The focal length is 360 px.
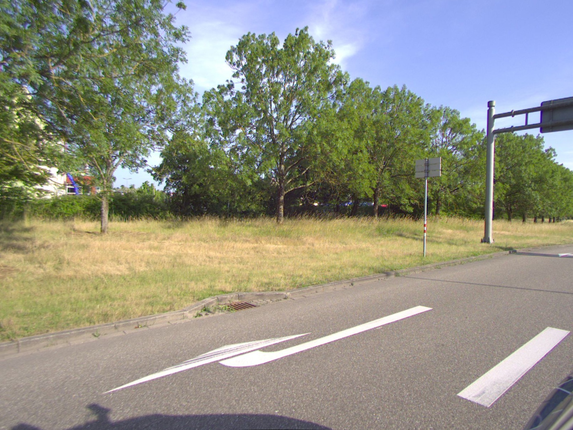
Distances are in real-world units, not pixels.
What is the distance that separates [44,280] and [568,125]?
2159 cm

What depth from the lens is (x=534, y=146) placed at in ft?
142

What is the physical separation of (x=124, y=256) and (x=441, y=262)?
30.1ft

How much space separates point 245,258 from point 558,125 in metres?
16.9

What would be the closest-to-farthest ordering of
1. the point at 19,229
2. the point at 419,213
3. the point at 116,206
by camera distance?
the point at 19,229, the point at 116,206, the point at 419,213

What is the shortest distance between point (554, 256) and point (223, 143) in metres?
15.2

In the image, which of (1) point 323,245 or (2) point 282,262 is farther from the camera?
(1) point 323,245

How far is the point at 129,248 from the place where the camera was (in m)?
11.0

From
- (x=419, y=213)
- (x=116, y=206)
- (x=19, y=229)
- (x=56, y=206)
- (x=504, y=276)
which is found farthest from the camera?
(x=419, y=213)

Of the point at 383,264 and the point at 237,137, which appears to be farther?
the point at 237,137

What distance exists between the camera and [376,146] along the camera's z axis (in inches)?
1065

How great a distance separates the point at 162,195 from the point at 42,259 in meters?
21.8

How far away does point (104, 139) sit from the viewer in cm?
719

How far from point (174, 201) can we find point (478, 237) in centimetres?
2225

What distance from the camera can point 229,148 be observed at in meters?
19.1

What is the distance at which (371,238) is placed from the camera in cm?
1703

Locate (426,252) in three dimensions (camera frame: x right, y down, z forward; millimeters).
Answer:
(5092, 1307, 13028)

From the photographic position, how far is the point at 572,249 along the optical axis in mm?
16721

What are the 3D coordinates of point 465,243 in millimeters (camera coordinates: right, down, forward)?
(8218, 1272, 16524)

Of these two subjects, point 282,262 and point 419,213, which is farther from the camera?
point 419,213

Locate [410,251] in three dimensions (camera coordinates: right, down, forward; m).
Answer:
(4.47, 1.26, 12.92)

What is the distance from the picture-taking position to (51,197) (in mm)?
23419

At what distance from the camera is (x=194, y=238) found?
13.3 meters
